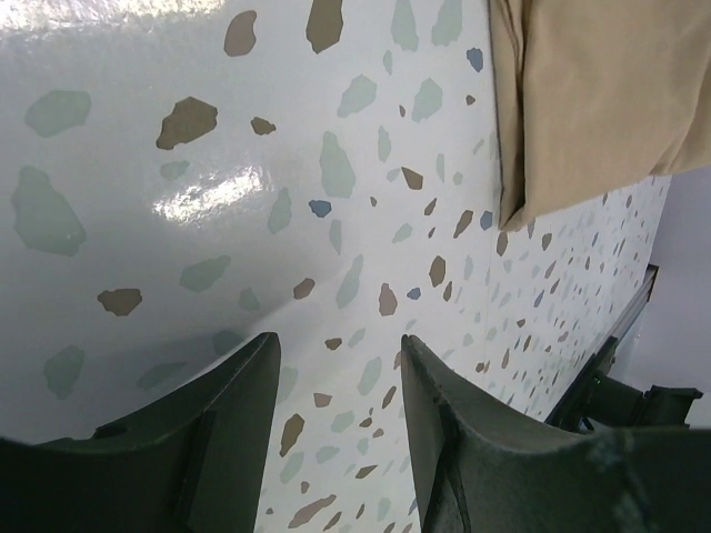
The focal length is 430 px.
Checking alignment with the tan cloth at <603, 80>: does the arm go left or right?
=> Right.
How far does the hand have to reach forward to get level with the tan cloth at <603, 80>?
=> 15.8 cm.
